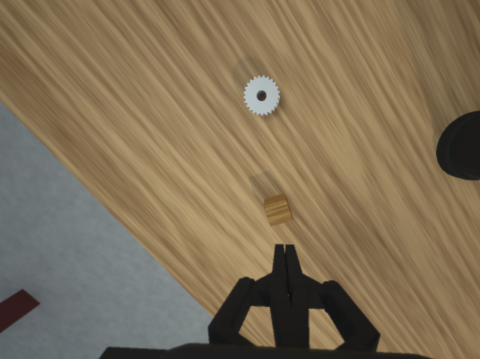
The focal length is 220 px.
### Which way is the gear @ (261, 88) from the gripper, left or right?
Left.

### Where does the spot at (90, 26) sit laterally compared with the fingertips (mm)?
247 mm left.

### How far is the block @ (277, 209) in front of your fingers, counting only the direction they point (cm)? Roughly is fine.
16 cm.

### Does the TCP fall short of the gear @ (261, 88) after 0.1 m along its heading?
Yes.

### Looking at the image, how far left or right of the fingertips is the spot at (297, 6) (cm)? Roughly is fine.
2 cm right.

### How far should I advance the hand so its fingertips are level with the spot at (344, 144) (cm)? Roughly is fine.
20 cm.

